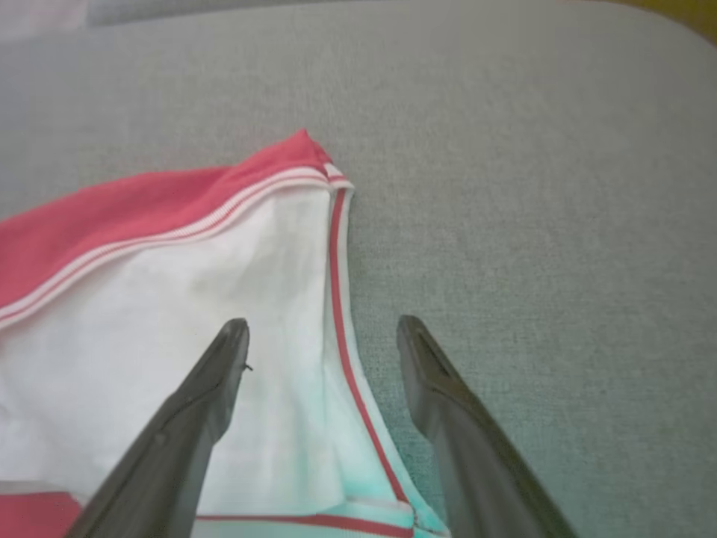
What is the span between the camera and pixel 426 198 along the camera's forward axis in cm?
18.5

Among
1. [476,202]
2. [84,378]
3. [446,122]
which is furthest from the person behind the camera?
[446,122]

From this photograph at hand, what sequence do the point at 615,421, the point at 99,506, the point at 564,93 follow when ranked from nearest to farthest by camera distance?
the point at 99,506, the point at 615,421, the point at 564,93

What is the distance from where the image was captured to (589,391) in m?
0.144

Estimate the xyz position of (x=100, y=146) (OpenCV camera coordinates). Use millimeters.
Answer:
(-143, -69, 193)

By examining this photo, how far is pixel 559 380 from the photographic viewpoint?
0.145 metres

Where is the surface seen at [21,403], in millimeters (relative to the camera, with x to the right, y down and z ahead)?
(-120, 48, 112)

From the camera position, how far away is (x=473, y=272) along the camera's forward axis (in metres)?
0.166

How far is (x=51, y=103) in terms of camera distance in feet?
0.709

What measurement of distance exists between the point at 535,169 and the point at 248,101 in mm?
163

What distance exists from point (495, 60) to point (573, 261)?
157 millimetres

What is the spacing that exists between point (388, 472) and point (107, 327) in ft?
0.375

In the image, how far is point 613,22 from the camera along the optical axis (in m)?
0.313

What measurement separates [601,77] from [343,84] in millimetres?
165

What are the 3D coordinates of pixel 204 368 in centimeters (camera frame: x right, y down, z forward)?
(-3.6, 2.3, 8.0)

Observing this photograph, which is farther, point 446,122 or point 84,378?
point 446,122

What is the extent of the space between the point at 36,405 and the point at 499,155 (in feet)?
0.766

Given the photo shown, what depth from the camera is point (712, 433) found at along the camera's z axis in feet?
0.458

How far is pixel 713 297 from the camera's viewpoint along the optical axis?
16.9 cm

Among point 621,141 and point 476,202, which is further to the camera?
point 621,141

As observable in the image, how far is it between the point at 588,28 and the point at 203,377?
364mm

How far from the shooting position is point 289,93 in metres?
0.224

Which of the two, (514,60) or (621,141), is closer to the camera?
(621,141)
